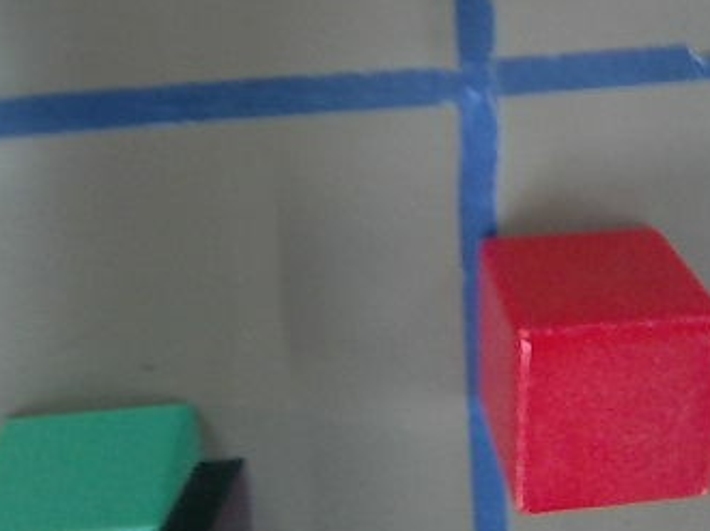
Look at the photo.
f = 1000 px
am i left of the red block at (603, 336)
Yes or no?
Yes
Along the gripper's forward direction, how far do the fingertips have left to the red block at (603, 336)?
2 in along the approach axis.
